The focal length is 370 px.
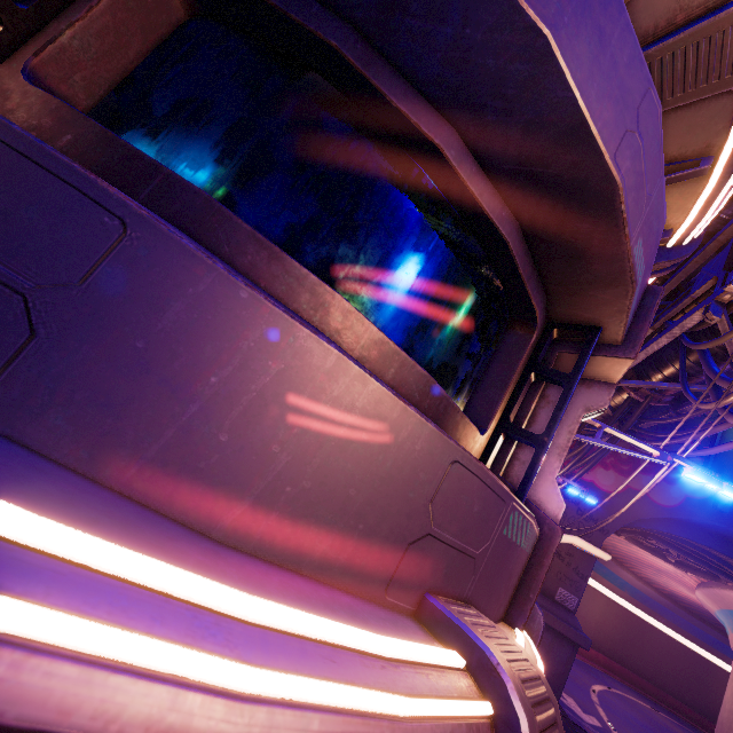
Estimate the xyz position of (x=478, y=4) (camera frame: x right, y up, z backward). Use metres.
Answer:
(0.49, 1.58, -1.60)

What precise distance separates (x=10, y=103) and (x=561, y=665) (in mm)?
23486

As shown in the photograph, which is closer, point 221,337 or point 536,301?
point 221,337

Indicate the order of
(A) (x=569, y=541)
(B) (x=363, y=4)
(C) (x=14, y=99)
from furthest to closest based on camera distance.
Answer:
(A) (x=569, y=541) → (B) (x=363, y=4) → (C) (x=14, y=99)

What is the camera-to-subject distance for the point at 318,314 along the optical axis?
1.71 metres

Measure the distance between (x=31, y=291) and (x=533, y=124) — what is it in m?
2.22

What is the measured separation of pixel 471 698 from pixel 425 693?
268 mm

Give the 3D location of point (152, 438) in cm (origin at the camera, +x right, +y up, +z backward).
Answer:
(-58, -19, -99)

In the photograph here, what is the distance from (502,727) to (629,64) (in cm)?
296

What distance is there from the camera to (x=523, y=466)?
3334 millimetres

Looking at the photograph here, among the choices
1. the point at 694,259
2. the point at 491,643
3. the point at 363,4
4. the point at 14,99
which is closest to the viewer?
the point at 491,643

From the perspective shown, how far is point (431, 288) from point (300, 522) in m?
1.61

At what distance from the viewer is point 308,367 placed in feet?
3.77

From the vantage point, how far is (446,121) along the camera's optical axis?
2.02 m

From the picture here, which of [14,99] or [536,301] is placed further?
[536,301]

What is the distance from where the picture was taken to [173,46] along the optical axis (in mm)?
2010

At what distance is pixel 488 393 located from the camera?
2.86 metres

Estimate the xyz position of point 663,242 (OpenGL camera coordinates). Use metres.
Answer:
(3.04, 1.27, -3.75)

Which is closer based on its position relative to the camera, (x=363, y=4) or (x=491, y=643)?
(x=491, y=643)

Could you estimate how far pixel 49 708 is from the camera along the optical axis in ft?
1.62

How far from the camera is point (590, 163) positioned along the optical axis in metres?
1.93

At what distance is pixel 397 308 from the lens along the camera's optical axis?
2156 mm

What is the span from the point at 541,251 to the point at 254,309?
7.04 feet
